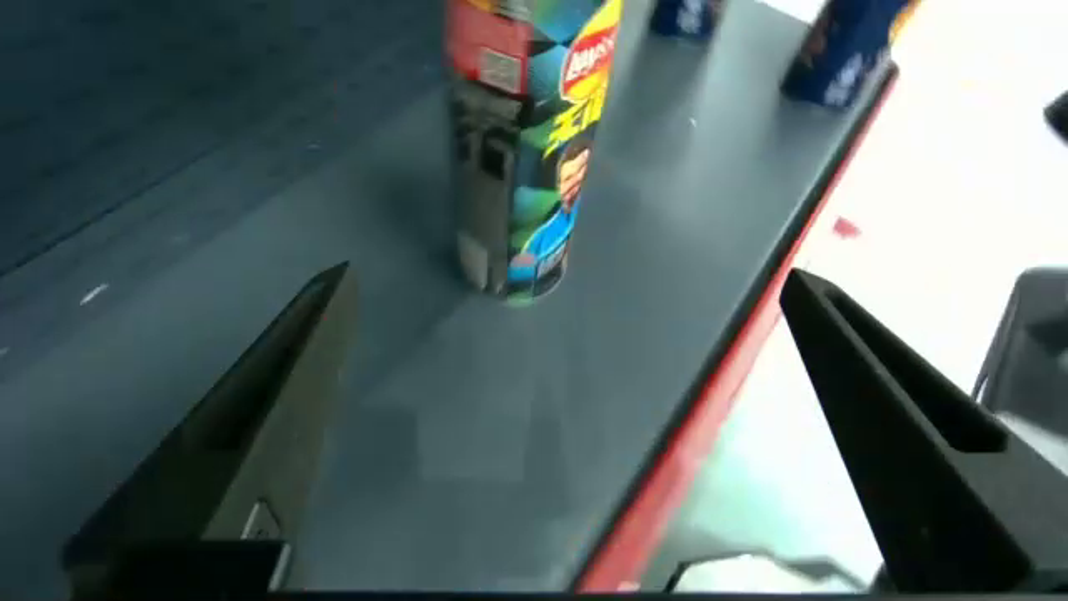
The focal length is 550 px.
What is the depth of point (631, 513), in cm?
27.1
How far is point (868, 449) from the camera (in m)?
0.099
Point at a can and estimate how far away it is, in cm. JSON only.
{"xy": [531, 47], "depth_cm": 19.5}
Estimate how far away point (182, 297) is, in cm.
31.7
